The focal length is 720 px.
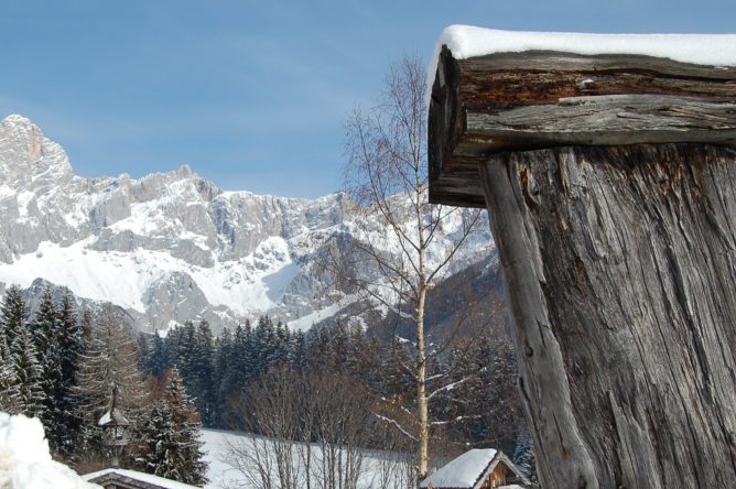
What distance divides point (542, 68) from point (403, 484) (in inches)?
1074

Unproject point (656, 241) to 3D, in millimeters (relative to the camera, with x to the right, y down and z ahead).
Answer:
(460, -3, 1180)

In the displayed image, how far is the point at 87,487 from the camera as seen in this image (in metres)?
2.45

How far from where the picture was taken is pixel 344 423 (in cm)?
2590

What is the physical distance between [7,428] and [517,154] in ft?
6.75

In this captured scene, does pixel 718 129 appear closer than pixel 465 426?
Yes

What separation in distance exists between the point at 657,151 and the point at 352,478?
986 inches

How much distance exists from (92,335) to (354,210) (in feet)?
98.3

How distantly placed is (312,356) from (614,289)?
1892 inches

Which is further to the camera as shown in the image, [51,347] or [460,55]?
[51,347]

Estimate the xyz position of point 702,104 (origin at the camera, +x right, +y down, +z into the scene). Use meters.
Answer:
(0.54, -0.23, 1.21)

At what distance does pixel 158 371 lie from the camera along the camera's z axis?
6626 centimetres

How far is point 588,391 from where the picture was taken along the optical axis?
112 cm

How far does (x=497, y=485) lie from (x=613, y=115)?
16.1 meters

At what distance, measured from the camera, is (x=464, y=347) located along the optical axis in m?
12.8

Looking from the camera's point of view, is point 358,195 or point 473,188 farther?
point 358,195

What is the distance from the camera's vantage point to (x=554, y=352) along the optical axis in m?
1.15

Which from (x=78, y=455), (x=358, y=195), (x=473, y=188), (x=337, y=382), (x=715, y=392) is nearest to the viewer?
(x=715, y=392)

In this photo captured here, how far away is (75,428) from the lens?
37.9m

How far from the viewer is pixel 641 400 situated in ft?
3.61

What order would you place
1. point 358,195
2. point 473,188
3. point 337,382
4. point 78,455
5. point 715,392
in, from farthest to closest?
point 78,455 > point 337,382 > point 358,195 > point 473,188 > point 715,392

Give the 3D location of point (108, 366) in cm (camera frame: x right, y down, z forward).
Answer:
(-1379, 647, 3724)

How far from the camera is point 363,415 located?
26606mm
